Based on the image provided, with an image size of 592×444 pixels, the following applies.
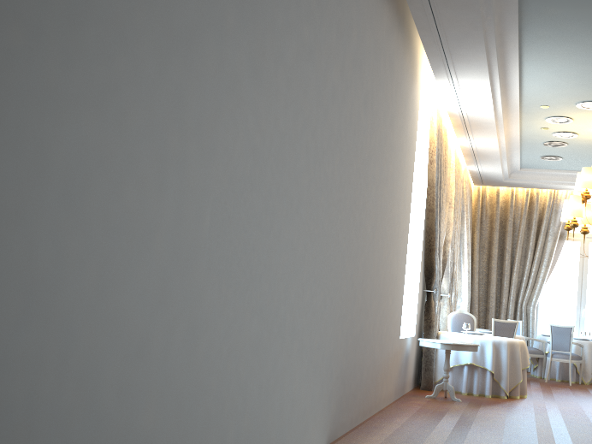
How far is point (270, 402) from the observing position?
4.72 metres

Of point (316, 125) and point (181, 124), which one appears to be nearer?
point (181, 124)

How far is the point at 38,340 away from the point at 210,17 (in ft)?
5.68

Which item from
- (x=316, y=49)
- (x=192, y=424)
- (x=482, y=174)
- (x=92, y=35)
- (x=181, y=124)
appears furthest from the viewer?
(x=482, y=174)

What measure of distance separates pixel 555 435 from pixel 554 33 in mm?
4326

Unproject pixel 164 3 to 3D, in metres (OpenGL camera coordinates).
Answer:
(-0.53, 0.88, -3.08)

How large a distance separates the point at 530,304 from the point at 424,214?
6.54 metres

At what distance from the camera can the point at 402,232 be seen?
30.0 ft

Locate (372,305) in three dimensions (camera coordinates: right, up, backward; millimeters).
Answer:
(776, -847, -7644)

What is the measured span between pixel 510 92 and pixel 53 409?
9.03 m

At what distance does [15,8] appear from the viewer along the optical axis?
2.24 meters

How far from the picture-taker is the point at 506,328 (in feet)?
41.7

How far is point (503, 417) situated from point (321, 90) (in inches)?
203

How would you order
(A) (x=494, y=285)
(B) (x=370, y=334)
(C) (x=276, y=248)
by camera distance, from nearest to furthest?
(C) (x=276, y=248), (B) (x=370, y=334), (A) (x=494, y=285)

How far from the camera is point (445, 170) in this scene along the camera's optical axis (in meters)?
11.7

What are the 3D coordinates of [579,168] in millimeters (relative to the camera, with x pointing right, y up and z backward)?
(5822, 1107, -15215)

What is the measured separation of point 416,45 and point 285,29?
5.05 m

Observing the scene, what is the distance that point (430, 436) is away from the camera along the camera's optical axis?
7.01 meters

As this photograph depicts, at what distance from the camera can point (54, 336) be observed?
253cm

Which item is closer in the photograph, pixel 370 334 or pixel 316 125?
pixel 316 125

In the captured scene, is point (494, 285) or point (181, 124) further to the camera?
point (494, 285)

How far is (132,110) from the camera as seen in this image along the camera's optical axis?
9.52ft

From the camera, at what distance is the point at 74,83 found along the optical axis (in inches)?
100
